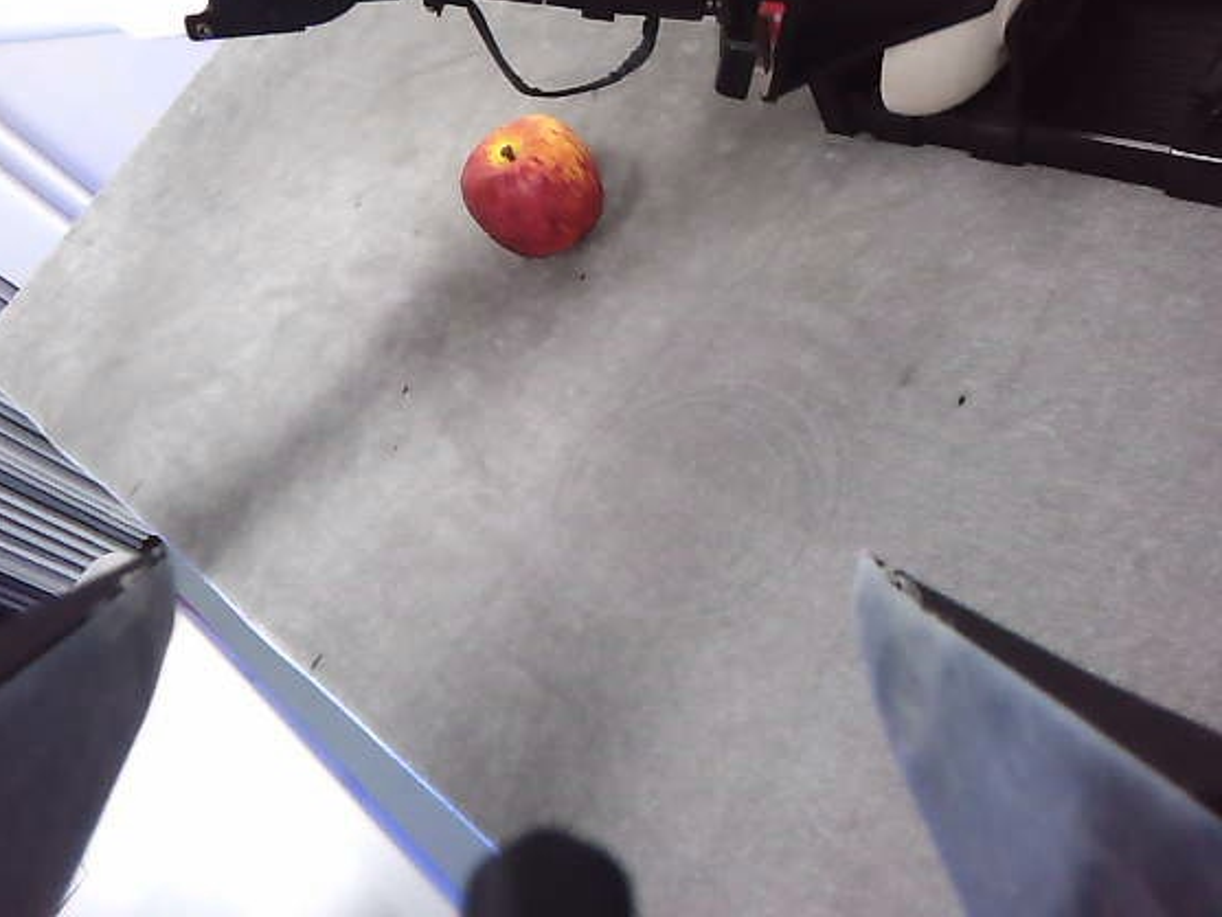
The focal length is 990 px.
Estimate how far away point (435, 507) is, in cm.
51.3
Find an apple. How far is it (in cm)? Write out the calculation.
Position in the image: (532, 187)
Edges: (491, 133), (576, 239)
Apparent size = √((576 − 491)² + (239 − 133)²) = 136 px
Real size ≈ 7.4 cm
Depth = focal length × real size ÷ apparent size = 990 × 7.4 ÷ 136 = 53.9 cm
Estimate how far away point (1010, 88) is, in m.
0.436
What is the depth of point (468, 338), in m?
0.564
